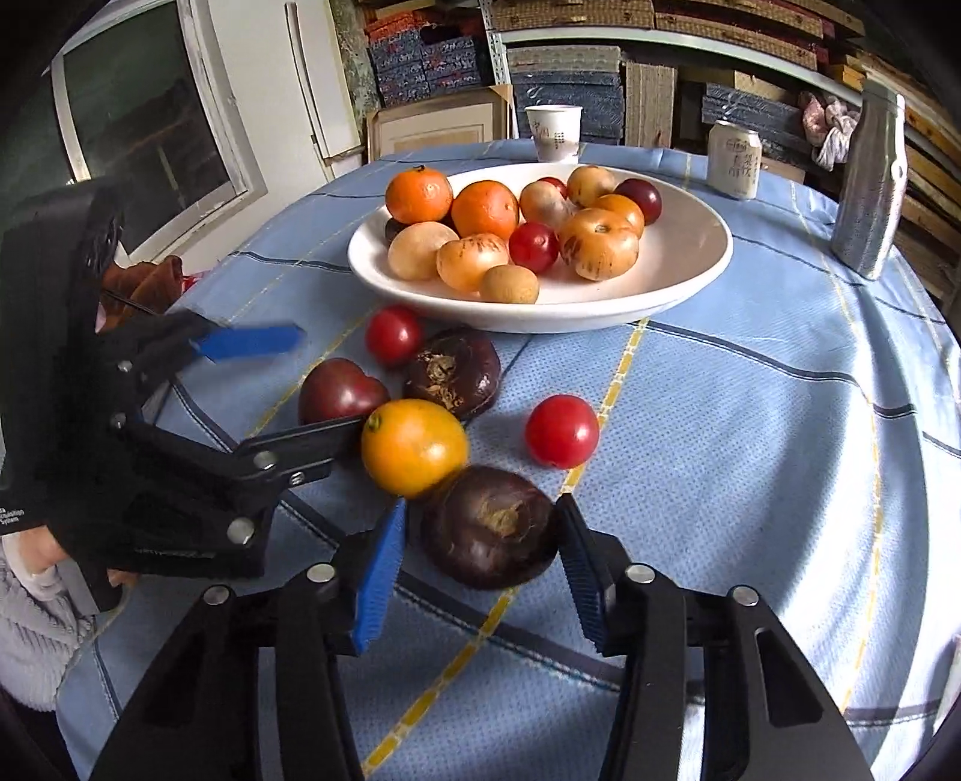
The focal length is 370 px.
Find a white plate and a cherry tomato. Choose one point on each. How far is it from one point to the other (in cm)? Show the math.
White plate: pixel (685, 250), depth ≈ 20.2 cm
Cherry tomato: pixel (562, 432), depth ≈ 12.6 cm
Difference across the image ≈ 15.5 cm
Depth difference = 20.2 − 12.6 = 7.6 cm
Straight-line distance = √(difference across the image² + depth difference²) = √(15.5² + 7.6²) = 17.3 cm
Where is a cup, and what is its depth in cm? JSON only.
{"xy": [555, 125], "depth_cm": 34.5}
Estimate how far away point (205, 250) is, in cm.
91.3
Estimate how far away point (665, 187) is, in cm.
23.7
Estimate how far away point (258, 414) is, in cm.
18.6
